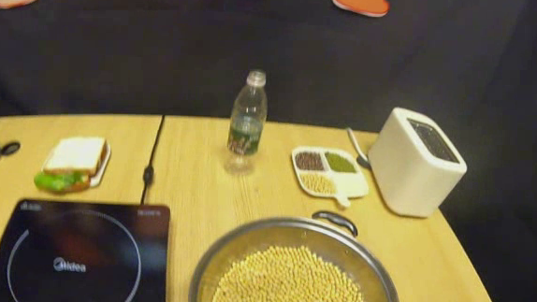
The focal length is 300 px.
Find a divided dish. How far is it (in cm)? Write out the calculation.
Pixel: (326, 171)
Endpoints: (292, 163), (368, 185)
Size in the image = √((368 − 292)² + (185 − 163)²) = 79 px
Physical size ≈ 17.2 cm
Depth = focal length × physical size / size in the image = 300 × 17.2 / 79 = 65.3 cm
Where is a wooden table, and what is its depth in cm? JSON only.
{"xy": [446, 285], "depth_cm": 46.0}
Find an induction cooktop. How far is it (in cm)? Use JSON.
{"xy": [77, 297], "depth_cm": 27.1}
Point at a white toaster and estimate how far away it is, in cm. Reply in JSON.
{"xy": [417, 160], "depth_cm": 48.4}
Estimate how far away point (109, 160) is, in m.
0.54
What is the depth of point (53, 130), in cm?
57.1
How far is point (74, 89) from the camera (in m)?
0.59
